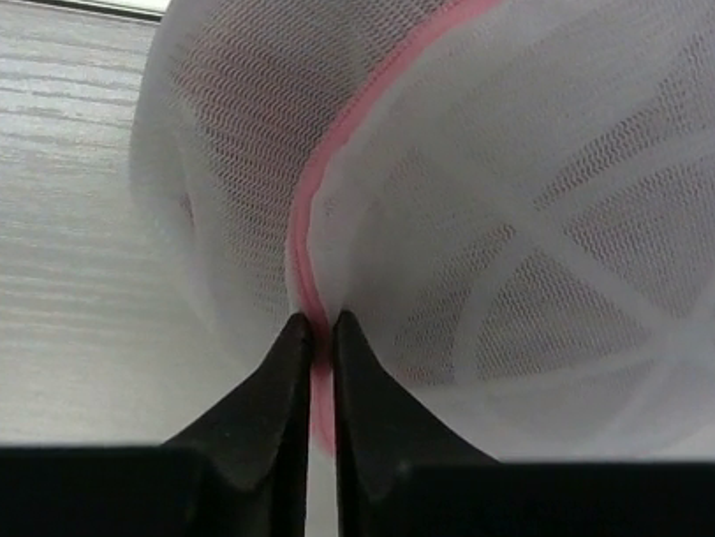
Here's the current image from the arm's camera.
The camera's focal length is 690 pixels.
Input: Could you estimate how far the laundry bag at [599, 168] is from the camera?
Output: 15.3 cm
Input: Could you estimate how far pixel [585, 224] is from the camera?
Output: 15.7 cm
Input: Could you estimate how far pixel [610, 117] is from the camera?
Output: 14.9 cm
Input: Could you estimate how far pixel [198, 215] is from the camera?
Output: 15.7 cm
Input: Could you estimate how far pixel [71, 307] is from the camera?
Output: 19.2 cm
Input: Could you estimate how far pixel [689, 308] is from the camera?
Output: 16.9 cm
